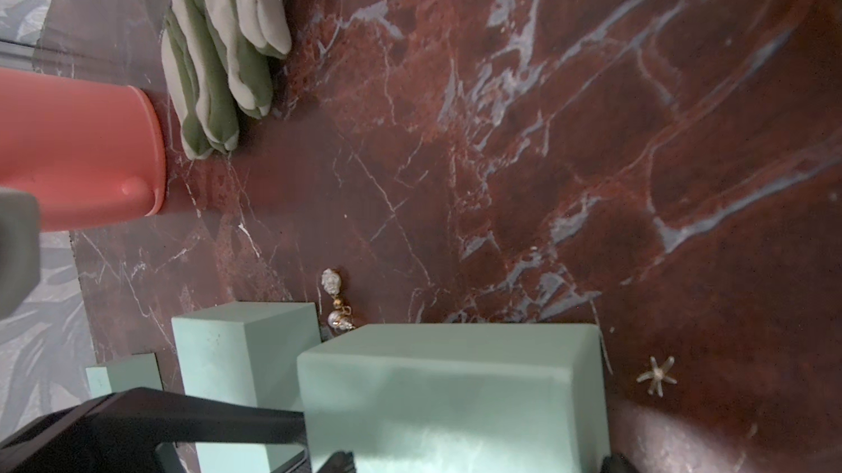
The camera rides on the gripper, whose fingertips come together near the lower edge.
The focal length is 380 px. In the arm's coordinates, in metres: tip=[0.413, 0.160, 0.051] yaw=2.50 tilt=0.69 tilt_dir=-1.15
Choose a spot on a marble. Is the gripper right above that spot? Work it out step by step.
Marble: at (591, 121)
Where the gripper would land: (478, 465)
Error right in the picture ~ 0.011 m
Error up in the picture ~ 0.083 m
Picture right, in the arm's axes = (cos(yaw), sin(yaw)) = (cos(2.50), sin(2.50)) = (-0.801, 0.598)
Picture up, in the arm's axes = (-sin(yaw), cos(yaw)) = (-0.598, -0.801)
Move = error right * picture right + error up * picture up = 0.011 * (-0.801, 0.598) + 0.083 * (-0.598, -0.801) = (-0.058, -0.060) m
Goal = tip + move = (0.413, 0.160) + (-0.058, -0.060) = (0.355, 0.100) m
Length of the move = sqrt((-0.058)**2 + (-0.060)**2) = 0.083 m
Lined up (within 0.02 m)? 0.083 >= 0.02, so no
